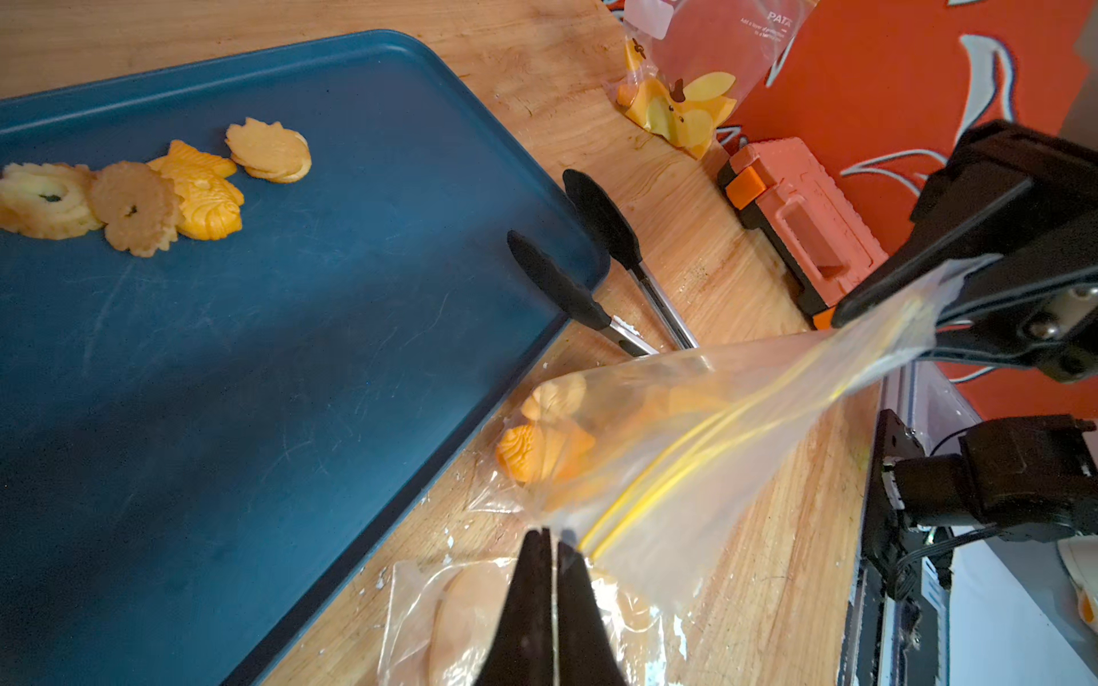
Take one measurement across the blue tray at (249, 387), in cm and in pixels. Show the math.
Real size ~ 34.4 cm
Opposite edges: (304, 43), (304, 626)
Apparent size = 626 - 43 = 583 px
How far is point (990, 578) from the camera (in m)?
0.443
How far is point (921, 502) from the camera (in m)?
0.388
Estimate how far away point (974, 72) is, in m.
0.443
